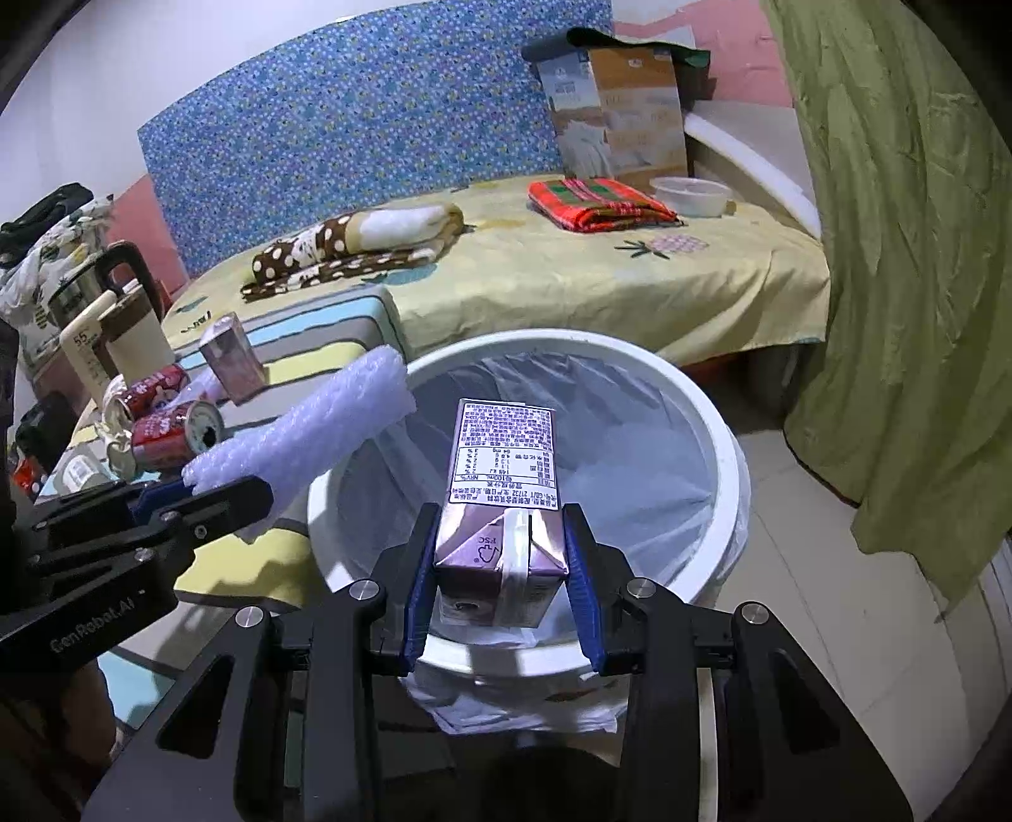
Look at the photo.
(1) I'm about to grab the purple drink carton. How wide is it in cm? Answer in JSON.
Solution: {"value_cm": 3.3}
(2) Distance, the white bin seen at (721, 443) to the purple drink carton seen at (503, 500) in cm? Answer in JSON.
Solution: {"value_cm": 14.2}
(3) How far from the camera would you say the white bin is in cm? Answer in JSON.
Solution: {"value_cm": 18.5}
